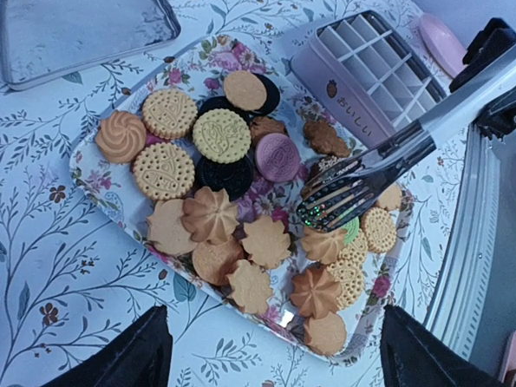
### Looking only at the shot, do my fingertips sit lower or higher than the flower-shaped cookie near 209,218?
Lower.

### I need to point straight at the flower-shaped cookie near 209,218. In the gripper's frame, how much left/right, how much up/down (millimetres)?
Left by 46 millimetres; down by 27 millimetres.

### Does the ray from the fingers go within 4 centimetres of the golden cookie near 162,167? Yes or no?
No.

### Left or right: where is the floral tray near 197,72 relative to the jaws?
Left.

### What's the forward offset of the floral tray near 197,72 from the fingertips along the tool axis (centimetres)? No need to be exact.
22 centimetres.

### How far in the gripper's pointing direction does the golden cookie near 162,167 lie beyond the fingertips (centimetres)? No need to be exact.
13 centimetres.

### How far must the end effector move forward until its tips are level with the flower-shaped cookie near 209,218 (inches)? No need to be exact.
4 inches.

